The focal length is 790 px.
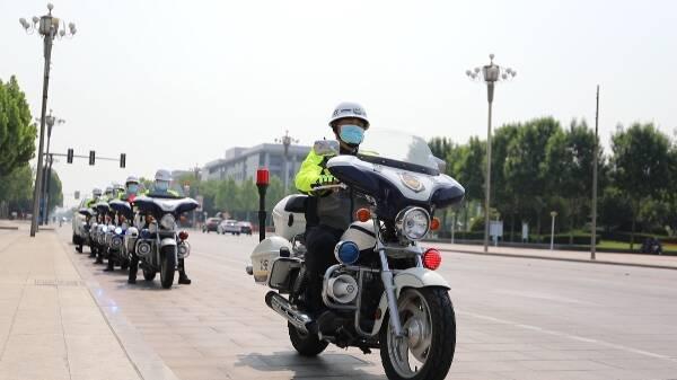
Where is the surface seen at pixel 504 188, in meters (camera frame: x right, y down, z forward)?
(13.38, -0.09, 63.72)

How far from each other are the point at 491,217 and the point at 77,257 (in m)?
56.6

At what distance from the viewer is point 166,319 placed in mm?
8859

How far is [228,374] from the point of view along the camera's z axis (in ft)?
19.1

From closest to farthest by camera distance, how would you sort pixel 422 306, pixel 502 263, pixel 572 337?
pixel 422 306
pixel 572 337
pixel 502 263

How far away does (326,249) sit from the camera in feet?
18.9

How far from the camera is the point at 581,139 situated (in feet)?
198

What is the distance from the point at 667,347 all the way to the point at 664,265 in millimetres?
25616

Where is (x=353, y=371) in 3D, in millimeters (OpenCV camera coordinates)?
(116, 1386, 6051)

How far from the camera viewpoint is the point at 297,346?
6773 millimetres

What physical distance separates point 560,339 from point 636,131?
168 ft

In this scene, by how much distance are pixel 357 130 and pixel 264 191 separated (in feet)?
4.36

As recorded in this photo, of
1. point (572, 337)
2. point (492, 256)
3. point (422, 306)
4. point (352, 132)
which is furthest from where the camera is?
point (492, 256)

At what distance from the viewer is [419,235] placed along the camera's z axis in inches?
197

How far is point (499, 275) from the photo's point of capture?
20.4m

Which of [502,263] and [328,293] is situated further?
[502,263]

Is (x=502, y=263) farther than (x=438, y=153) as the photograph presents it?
No

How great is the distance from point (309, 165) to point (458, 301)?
271 inches

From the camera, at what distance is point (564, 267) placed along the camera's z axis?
27516 mm

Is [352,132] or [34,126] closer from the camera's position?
[352,132]

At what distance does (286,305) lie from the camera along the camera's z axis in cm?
627

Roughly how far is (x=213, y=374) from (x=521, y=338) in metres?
3.71

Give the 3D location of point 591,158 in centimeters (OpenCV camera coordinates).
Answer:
(1899, -237, 5944)
